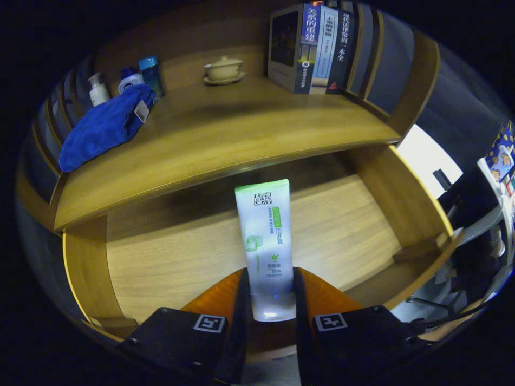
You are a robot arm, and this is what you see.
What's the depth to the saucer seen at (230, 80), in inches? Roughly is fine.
Approximately 11 inches

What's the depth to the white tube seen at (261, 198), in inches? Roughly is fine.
Approximately 5 inches

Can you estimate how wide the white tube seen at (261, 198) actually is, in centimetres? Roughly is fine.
Approximately 3 centimetres

